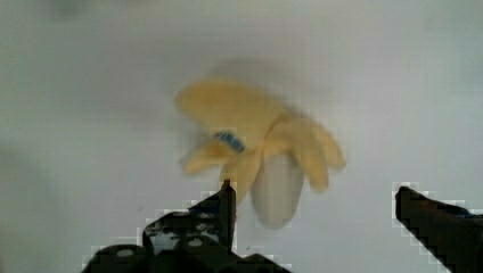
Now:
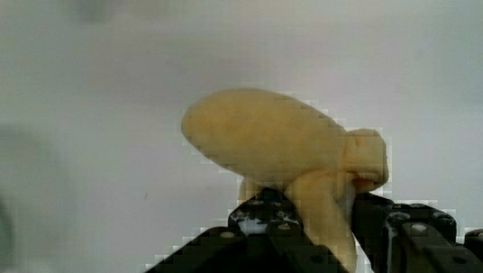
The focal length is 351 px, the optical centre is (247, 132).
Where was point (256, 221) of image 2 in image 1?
on the gripper
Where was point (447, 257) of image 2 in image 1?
on the gripper
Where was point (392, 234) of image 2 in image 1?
on the gripper
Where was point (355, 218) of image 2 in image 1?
moved
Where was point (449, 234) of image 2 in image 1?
on the gripper
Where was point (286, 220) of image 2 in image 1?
on the gripper
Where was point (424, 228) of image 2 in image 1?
on the gripper
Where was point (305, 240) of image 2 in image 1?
on the gripper
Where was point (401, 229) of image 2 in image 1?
on the gripper
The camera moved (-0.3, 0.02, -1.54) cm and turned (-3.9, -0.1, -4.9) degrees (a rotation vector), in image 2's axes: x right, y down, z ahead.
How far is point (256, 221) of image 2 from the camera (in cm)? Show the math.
In image 1: it moves with the camera, so can't triangulate
Depth ≈ 11.8 cm
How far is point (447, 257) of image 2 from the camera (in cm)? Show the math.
In image 1: it moves with the camera, so can't triangulate
Depth ≈ 8.8 cm
